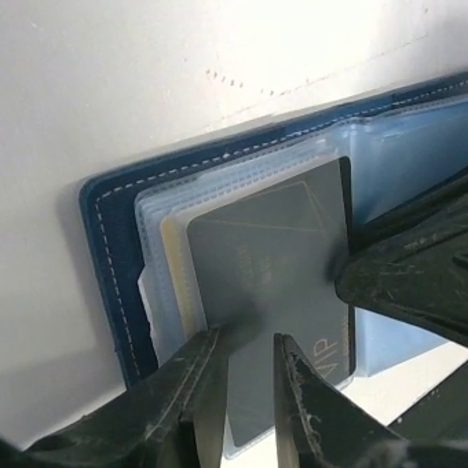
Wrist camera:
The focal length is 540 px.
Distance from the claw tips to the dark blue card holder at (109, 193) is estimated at 0.054 meters.
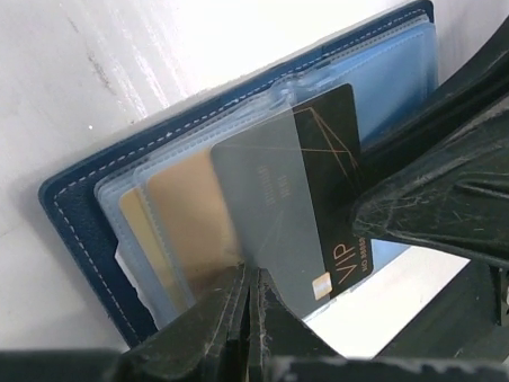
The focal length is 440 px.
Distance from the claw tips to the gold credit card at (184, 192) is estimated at 0.037 meters.
